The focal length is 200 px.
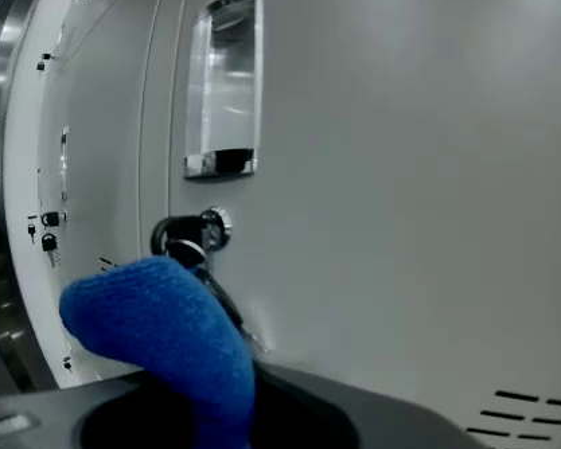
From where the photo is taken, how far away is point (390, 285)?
2.89 inches

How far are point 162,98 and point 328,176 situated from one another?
113 mm

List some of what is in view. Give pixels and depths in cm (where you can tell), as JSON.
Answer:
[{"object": "key", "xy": [190, 234], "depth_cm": 9.4}, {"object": "grey cabinet door", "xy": [425, 188]}, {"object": "blue cloth", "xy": [174, 350], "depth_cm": 5.5}, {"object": "recessed handle", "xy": [228, 81], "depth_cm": 9.1}]

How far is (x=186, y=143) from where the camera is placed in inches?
4.01

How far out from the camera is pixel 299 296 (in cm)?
8.6

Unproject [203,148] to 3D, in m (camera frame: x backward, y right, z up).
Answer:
(-0.097, -0.037, 0.040)

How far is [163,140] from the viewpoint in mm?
108

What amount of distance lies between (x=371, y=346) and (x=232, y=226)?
0.268 ft

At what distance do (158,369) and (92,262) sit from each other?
193 millimetres

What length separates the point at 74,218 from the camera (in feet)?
0.568

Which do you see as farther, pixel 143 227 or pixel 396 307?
pixel 143 227

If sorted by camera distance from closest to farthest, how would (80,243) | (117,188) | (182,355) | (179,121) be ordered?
1. (182,355)
2. (179,121)
3. (117,188)
4. (80,243)

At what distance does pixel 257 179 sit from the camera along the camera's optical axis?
0.296ft

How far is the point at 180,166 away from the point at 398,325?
0.129 meters

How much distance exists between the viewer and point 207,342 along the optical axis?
0.200 ft

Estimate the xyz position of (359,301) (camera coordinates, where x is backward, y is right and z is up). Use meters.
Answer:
(-0.077, 0.032, -0.029)

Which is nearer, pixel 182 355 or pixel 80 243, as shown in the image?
pixel 182 355

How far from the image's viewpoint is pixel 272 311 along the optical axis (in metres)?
0.090
